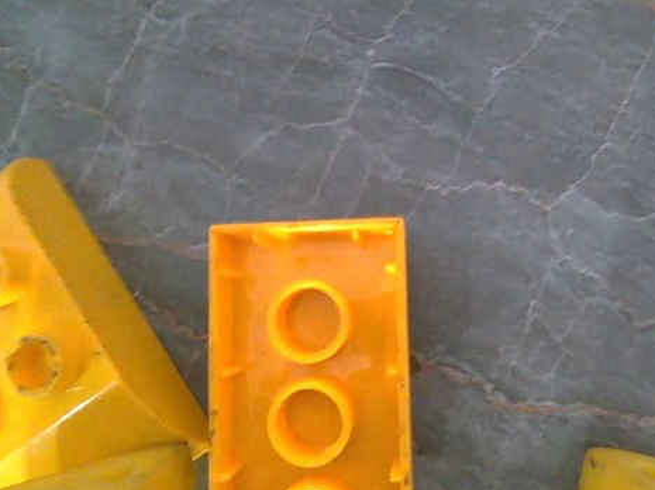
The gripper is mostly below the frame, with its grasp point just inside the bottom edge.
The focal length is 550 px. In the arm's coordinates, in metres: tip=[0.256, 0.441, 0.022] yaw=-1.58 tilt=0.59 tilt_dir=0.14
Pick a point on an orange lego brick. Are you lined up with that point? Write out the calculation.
Orange lego brick: at (310, 459)
Spot straight below the gripper: (389, 471)
Gap right in the image ≈ -0.012 m
Gap up in the image ≈ 0.004 m
Image right, in the arm's axes = (cos(yaw), sin(yaw)) = (cos(-1.58), sin(-1.58)) = (-0.009, -1.000)
Image up, in the arm's axes = (-sin(yaw), cos(yaw)) = (1.000, -0.009)
Move = gap right × image right + gap up × image up = -0.012 × (-0.009, -1.000) + 0.004 × (1.000, -0.009) = (0.004, 0.012) m
Target = tip + move = (0.256, 0.441) + (0.004, 0.012) = (0.260, 0.453) m
Distance to move = √(0.004² + 0.012²) = 0.013 m
Lined up (within 0.02 m)? 0.013 < 0.02, so yes
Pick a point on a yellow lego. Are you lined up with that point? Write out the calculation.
Yellow lego: at (30, 334)
Spot straight below the gripper: (389, 471)
Gap right in the image ≈ -0.053 m
Gap up in the image ≈ 0.023 m
Image right, in the arm's axes = (cos(yaw), sin(yaw)) = (cos(-1.58), sin(-1.58)) = (-0.009, -1.000)
Image up, in the arm's axes = (-sin(yaw), cos(yaw)) = (1.000, -0.009)
Move = gap right × image right + gap up × image up = -0.053 × (-0.009, -1.000) + 0.023 × (1.000, -0.009) = (0.023, 0.053) m
Target = tip + move = (0.256, 0.441) + (0.023, 0.053) = (0.279, 0.494) m
Distance to move = √(0.023² + 0.053²) = 0.058 m
Lined up (within 0.02 m)? 0.058 ≥ 0.02, so no
